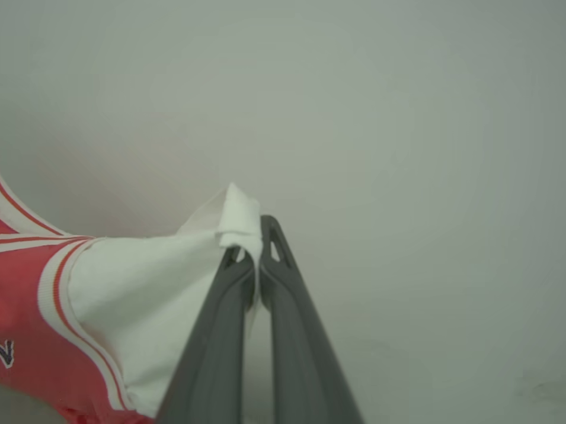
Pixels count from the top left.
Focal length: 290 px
Tell me how far into the scene the spot at column 544, row 243 sits, measured from the camera. Tell me briefly. -> Its depth is about 29.3 centimetres.
Judging by depth only, is the spot at column 438, row 122 nearer to the viewer than the spot at column 496, row 402? Return a boolean. -> true
I'd like the distance from the camera to the spot at column 255, row 48. Tell me briefly. -> The depth is 27.8 centimetres.
Depth estimate for the spot at column 427, row 211, please. Tell me briefly. -> Around 30.4 centimetres.
Tell me the distance from the camera to the spot at column 198, row 64. Tell me briefly. -> Looks like 29.3 centimetres.
